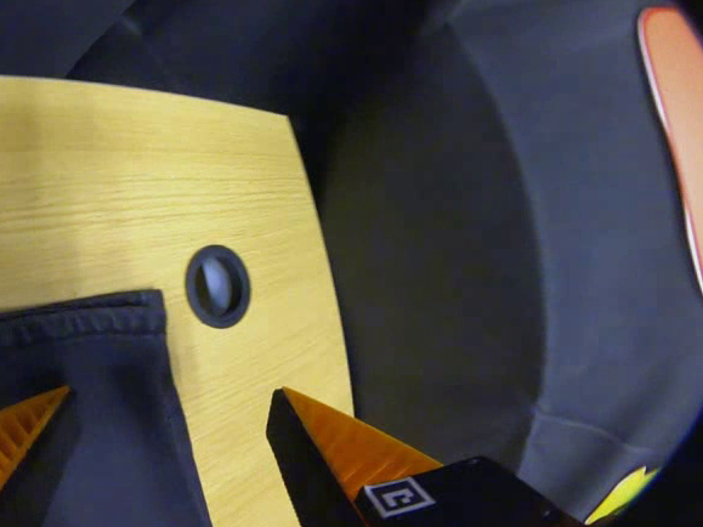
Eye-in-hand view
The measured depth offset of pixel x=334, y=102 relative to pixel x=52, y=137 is 19.2cm.
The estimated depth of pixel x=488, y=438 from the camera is 32.2cm.
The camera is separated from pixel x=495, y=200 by 28.5cm.
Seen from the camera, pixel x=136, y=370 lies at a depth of 17.0cm.
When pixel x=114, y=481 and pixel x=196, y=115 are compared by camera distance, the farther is pixel x=196, y=115.
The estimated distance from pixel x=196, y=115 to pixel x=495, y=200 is 23.9cm.
